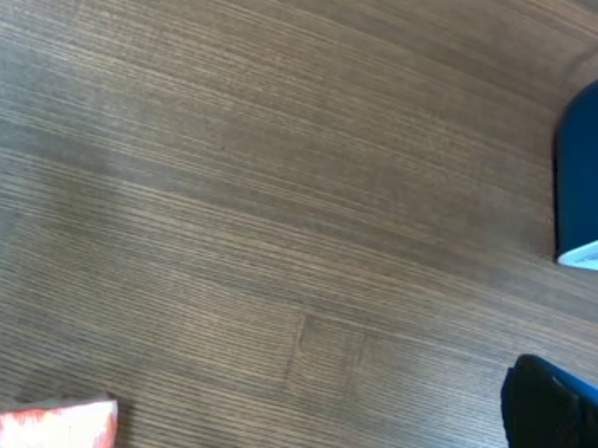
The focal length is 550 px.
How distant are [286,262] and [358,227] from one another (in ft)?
0.166

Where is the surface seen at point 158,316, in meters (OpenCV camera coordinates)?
(-0.075, 0.049, 0.285)

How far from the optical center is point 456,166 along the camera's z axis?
363mm

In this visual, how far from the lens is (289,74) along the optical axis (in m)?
0.336

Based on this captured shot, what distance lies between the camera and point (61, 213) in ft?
0.906

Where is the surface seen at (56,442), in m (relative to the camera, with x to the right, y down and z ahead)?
(-0.105, 0.095, 0.230)

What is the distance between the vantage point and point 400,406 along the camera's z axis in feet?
1.053

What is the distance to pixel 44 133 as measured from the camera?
0.919 feet

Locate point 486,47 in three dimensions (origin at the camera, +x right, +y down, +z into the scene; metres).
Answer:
(0.129, -0.123, 0.389)

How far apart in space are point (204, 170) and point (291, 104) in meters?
0.070

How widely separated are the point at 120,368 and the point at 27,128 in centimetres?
13.7

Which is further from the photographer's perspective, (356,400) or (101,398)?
(356,400)

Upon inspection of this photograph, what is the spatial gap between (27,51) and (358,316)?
241 millimetres

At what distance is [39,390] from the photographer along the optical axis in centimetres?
25.9

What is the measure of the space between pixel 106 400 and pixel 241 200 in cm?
12.8

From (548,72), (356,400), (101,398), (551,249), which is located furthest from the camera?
(548,72)

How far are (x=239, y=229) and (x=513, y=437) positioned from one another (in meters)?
0.222

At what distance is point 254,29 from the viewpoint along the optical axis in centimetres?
33.3

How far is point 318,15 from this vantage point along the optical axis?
1.148 feet

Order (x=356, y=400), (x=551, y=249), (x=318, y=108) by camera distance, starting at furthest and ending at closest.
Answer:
(x=551, y=249)
(x=318, y=108)
(x=356, y=400)

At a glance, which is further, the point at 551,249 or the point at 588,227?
the point at 551,249

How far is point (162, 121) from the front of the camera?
303 millimetres
